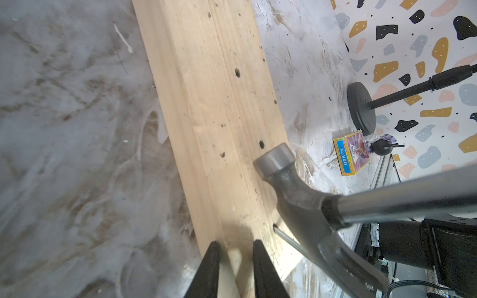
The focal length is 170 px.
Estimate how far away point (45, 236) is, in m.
0.076
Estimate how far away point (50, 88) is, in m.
0.085
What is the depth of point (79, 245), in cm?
8.2
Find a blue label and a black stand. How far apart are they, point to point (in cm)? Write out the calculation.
Blue label: at (343, 156), depth: about 26.7 cm
Black stand: at (361, 106), depth: about 34.7 cm
Difference in the image plane: about 13.2 cm
Depth difference = 34.7 - 26.7 = 8.0 cm
Total distance = sqrt(difference in the image plane^2 + depth difference^2) = sqrt(13.2^2 + 8.0^2) = 15.4 cm
